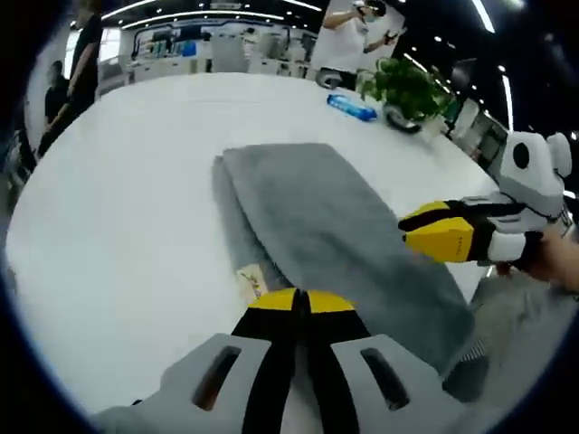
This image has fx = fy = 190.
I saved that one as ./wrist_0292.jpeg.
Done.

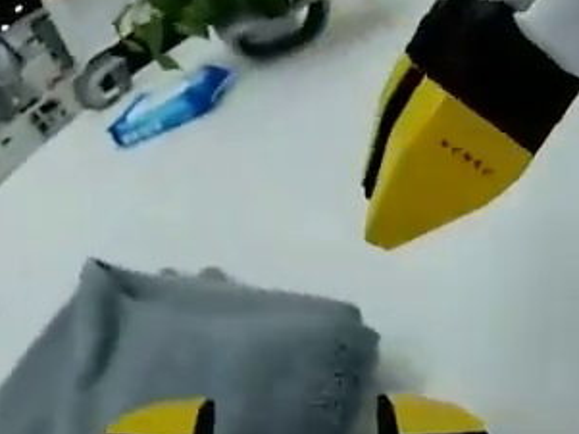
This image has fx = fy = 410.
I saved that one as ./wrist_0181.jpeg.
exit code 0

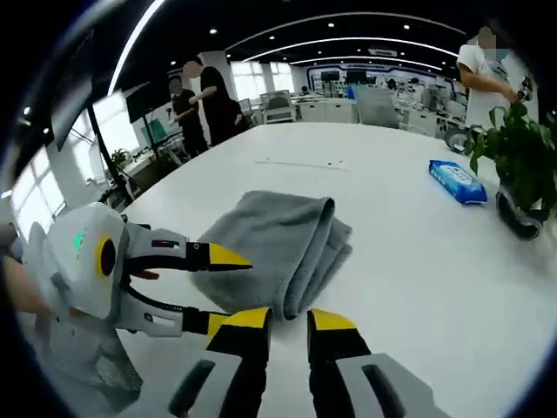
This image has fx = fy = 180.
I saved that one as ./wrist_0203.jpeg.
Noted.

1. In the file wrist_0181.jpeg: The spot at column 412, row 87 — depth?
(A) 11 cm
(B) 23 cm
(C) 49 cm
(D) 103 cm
(A) 11 cm
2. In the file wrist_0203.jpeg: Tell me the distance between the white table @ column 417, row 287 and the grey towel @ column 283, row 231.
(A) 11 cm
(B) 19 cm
(B) 19 cm
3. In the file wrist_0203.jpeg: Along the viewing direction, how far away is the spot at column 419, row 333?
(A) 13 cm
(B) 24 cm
(A) 13 cm
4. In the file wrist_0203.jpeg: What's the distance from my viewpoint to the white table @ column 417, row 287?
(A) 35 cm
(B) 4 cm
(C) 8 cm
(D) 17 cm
(D) 17 cm
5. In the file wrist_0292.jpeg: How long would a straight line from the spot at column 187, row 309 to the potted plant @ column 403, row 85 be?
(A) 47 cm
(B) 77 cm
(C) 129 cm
(B) 77 cm
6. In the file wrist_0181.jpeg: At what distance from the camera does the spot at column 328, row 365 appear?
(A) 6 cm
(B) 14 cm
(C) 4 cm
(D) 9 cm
(B) 14 cm
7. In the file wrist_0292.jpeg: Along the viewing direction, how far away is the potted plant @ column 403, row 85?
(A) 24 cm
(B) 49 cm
(B) 49 cm
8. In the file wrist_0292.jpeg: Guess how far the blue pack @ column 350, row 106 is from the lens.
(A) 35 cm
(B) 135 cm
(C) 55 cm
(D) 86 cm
(C) 55 cm
